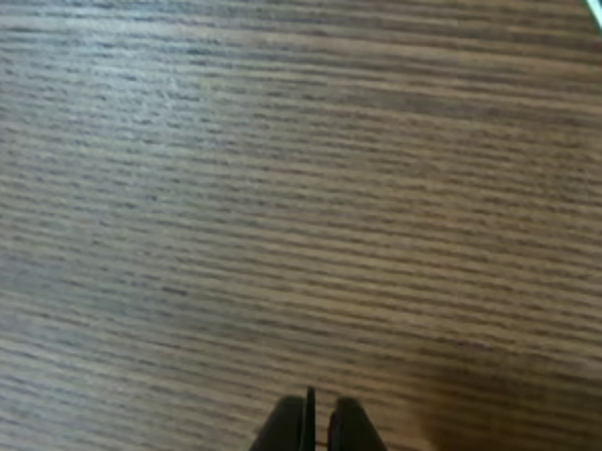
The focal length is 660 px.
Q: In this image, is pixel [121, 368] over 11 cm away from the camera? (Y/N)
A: Y
